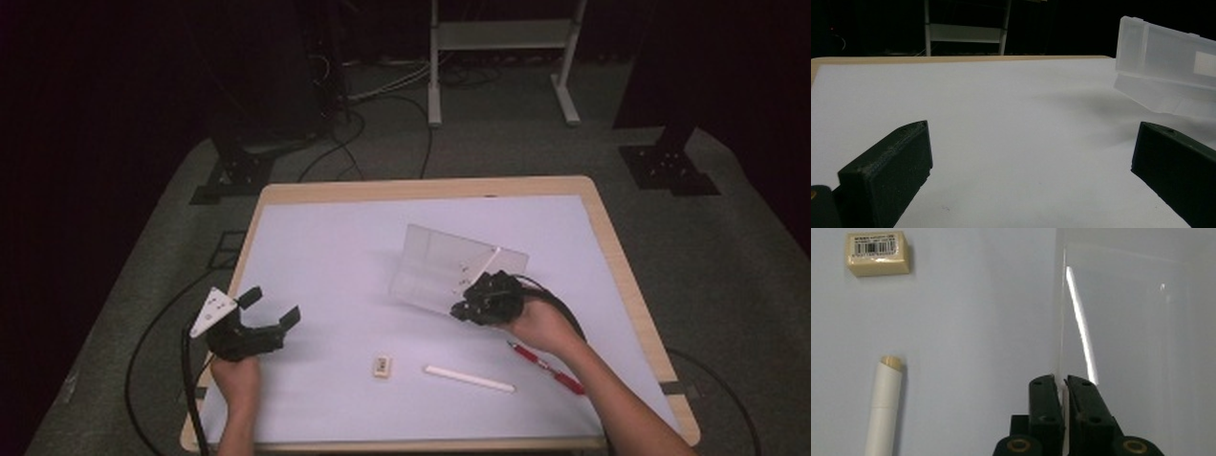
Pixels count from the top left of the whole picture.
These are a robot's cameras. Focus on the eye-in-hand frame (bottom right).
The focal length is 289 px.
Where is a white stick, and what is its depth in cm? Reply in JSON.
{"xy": [880, 443], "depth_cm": 14.3}
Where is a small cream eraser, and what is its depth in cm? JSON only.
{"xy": [879, 252], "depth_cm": 16.8}
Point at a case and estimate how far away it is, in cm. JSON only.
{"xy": [1146, 352], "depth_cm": 17.6}
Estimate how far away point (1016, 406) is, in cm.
16.3
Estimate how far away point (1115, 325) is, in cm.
17.8
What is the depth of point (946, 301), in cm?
17.7
